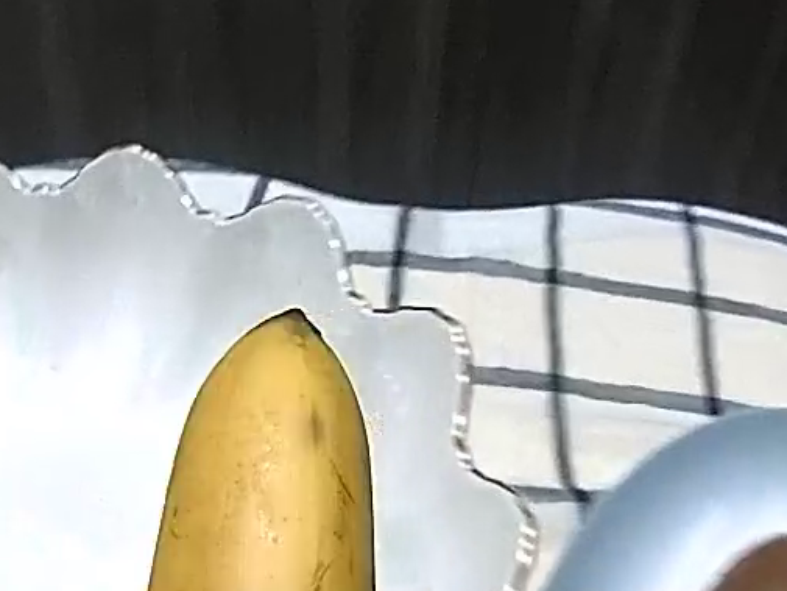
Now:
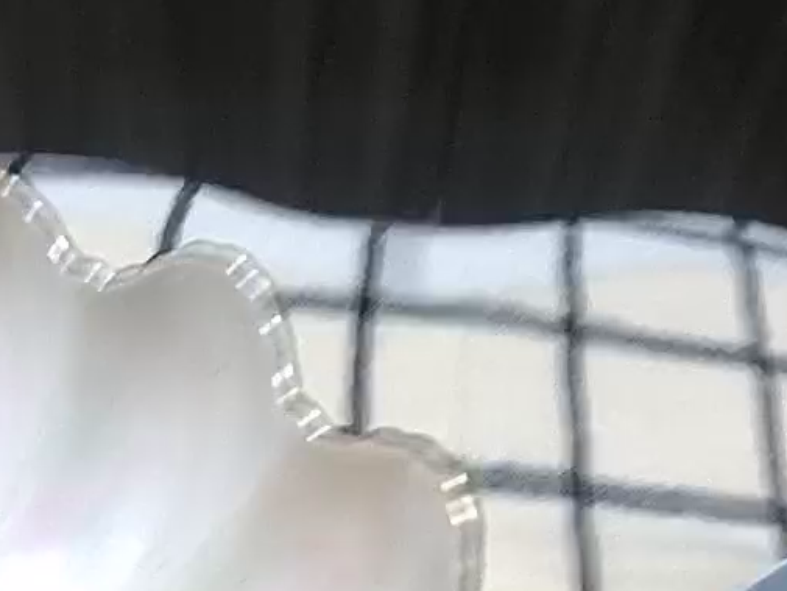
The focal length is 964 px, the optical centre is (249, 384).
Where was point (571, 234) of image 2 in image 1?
[557, 209]
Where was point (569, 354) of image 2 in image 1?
[552, 293]
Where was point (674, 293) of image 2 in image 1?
[635, 252]
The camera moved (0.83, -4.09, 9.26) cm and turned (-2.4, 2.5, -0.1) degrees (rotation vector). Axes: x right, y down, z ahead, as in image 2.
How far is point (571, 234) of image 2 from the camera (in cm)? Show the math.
In image 1: (557, 209)
Lens distortion: too large to triangulate
Depth by eye ≈ 29.9 cm
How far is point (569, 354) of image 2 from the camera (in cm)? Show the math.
In image 1: (552, 293)
Lens distortion: too large to triangulate
Depth by eye ≈ 26.8 cm
